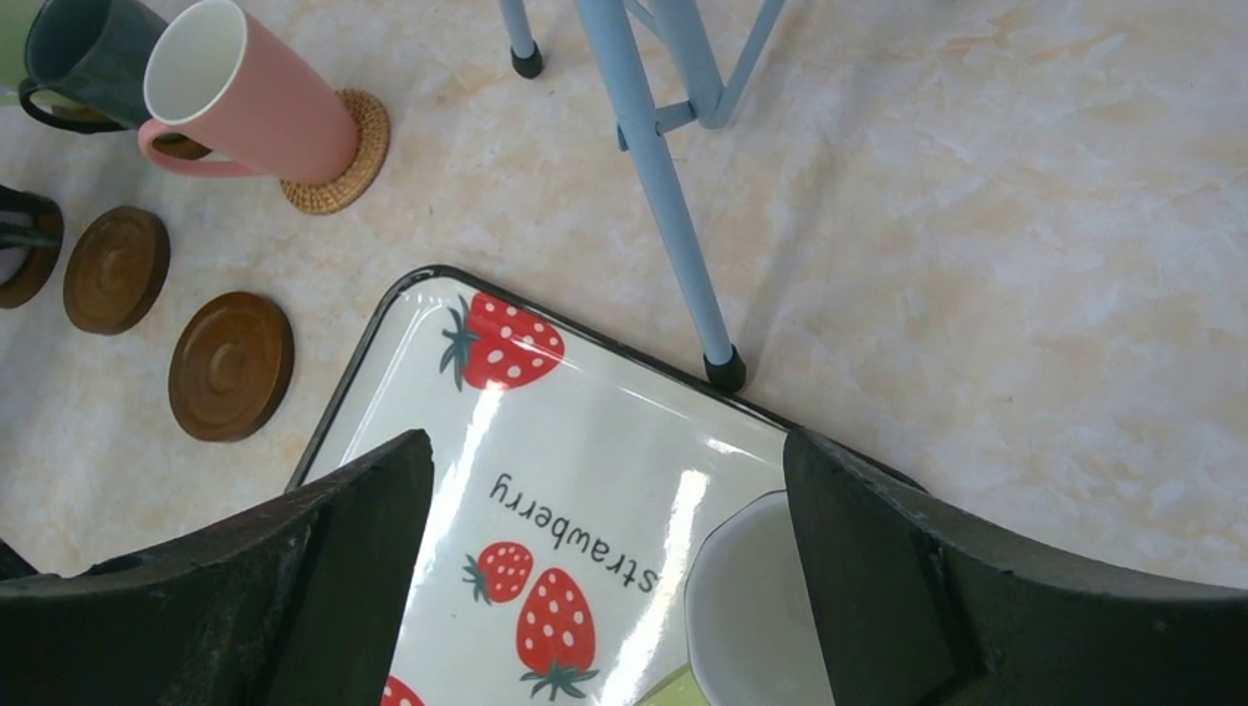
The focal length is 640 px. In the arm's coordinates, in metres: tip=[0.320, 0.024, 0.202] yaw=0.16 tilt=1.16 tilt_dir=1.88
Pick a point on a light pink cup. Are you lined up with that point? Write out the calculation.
Light pink cup: pixel (236, 94)
Spot straight below the gripper: (734, 492)
Error right in the picture ≈ -0.256 m
Error up in the picture ≈ 0.218 m
Picture right, in the arm's axes = (cos(yaw), sin(yaw)) = (cos(0.16), sin(0.16)) = (0.987, 0.159)
Picture up, in the arm's axes = (-sin(yaw), cos(yaw)) = (-0.159, 0.987)
Move = error right · picture right + error up · picture up = -0.256 · (0.987, 0.159) + 0.218 · (-0.159, 0.987) = (-0.287, 0.174) m
Goal = tip + move = (0.320, 0.024) + (-0.287, 0.174) = (0.033, 0.198) m
Length of the move = √((-0.287)² + 0.174²) = 0.336 m
Lined up (within 0.02 m)? 0.336 ≥ 0.02, so no
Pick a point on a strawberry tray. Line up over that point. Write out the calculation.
Strawberry tray: pixel (599, 459)
Spot straight below the gripper: (734, 492)
Error right in the picture ≈ -0.072 m
Error up in the picture ≈ 0.019 m
Picture right, in the arm's axes = (cos(yaw), sin(yaw)) = (cos(0.16), sin(0.16)) = (0.987, 0.159)
Picture up, in the arm's axes = (-sin(yaw), cos(yaw)) = (-0.159, 0.987)
Move = error right · picture right + error up · picture up = -0.072 · (0.987, 0.159) + 0.019 · (-0.159, 0.987) = (-0.074, 0.007) m
Goal = tip + move = (0.320, 0.024) + (-0.074, 0.007) = (0.246, 0.031) m
Length of the move = √((-0.074)² + 0.007²) = 0.074 m
Lined up to begin with (within 0.02 m)? 0.074 ≥ 0.02, so no
